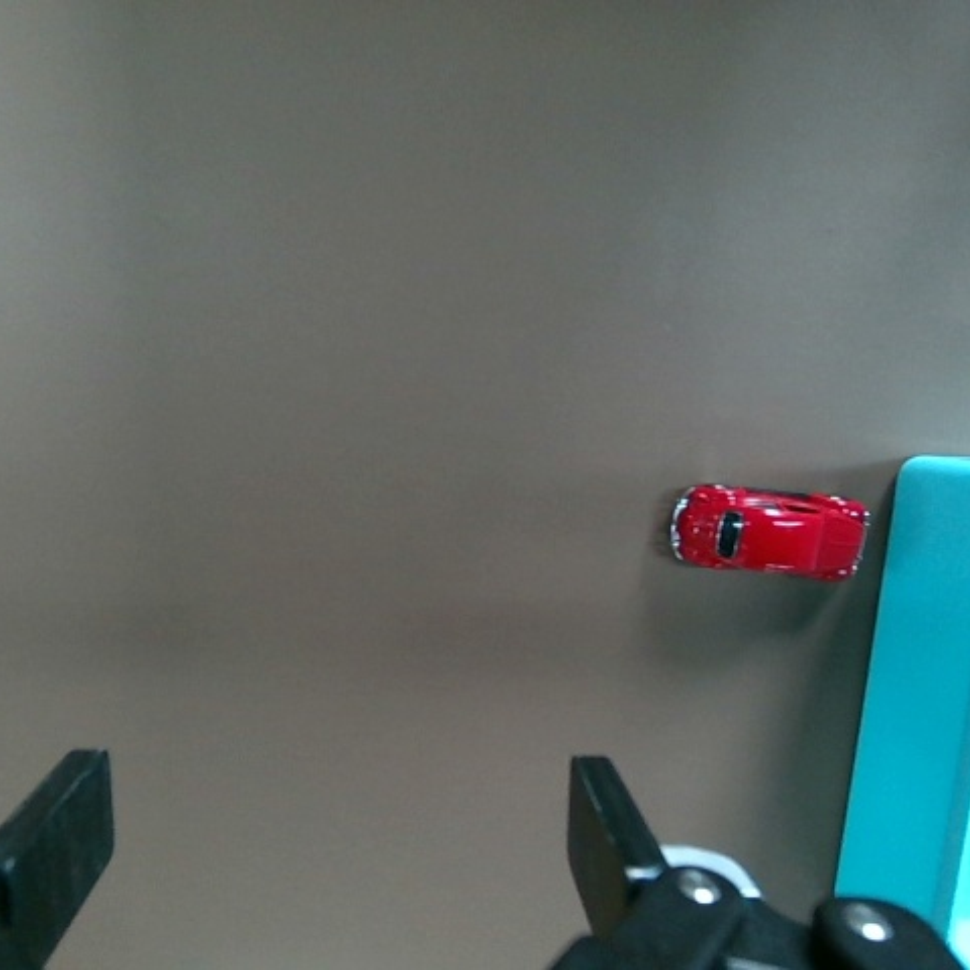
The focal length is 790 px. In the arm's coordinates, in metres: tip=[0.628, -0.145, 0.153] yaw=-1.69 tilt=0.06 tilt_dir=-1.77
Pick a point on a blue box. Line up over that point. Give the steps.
Blue box: pixel (966, 732)
Where the gripper would land: (343, 563)
Offset right in the picture ≈ 0.252 m
Offset up in the picture ≈ -0.061 m
Picture right, in the arm's axes = (cos(yaw), sin(yaw)) = (cos(-1.69), sin(-1.69)) = (-0.119, -0.993)
Picture up, in the arm's axes = (-sin(yaw), cos(yaw)) = (0.993, -0.119)
Move = offset right × picture right + offset up × picture up = 0.252 × (-0.119, -0.993) + (-0.061) × (0.993, -0.119) = (-0.091, -0.243) m
Target = tip + move = (0.628, -0.145) + (-0.091, -0.243) = (0.537, -0.388) m
Distance to move = √((-0.091)² + (-0.243)²) = 0.259 m
Lined up before the move (within 0.02 m)? 0.259 ≥ 0.02, so no
